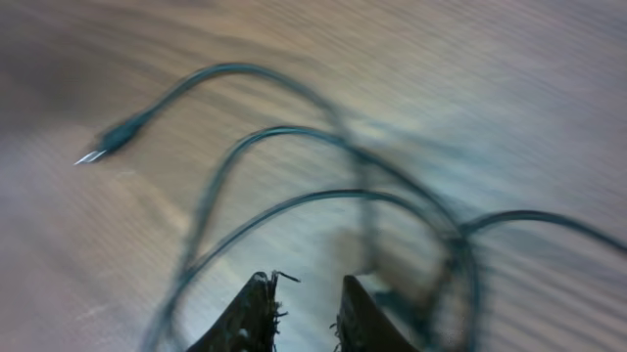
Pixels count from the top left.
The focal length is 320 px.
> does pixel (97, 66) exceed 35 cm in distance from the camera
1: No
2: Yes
1
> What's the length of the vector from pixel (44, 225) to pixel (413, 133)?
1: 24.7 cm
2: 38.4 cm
1
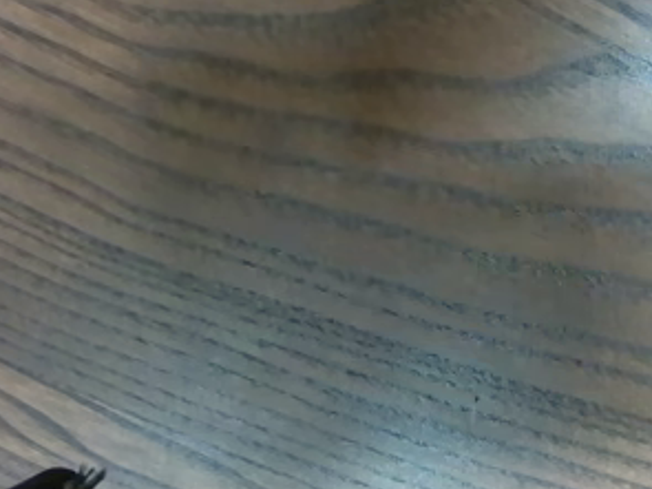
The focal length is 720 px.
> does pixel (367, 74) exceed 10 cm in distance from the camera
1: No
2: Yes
2
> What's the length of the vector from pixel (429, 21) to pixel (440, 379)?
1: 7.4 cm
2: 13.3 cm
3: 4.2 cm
1
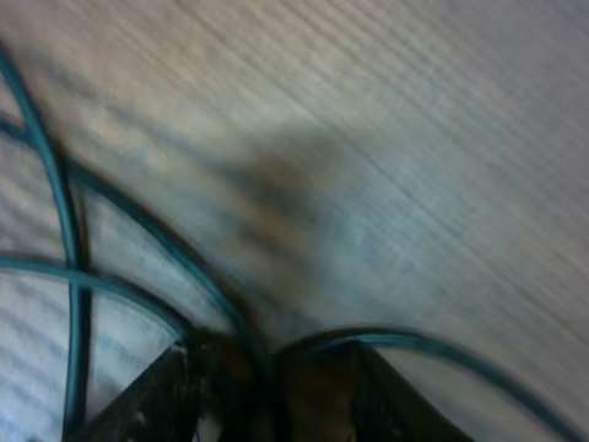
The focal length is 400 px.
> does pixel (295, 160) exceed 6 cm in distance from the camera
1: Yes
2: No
1
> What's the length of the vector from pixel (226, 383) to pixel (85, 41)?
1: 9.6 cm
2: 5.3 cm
1
